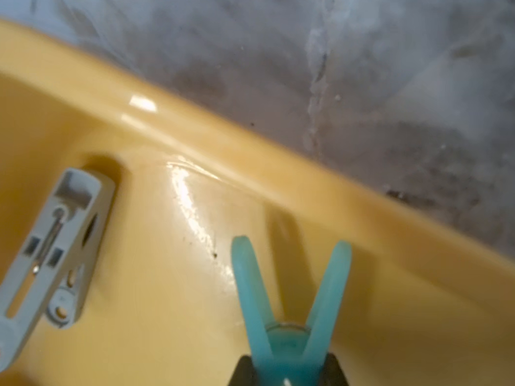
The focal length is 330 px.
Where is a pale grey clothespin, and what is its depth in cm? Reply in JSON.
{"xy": [49, 269], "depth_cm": 9.3}
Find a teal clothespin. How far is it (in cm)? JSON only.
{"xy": [287, 375], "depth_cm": 8.2}
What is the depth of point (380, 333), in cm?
10.5
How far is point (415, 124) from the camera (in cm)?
9.8
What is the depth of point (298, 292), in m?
0.106
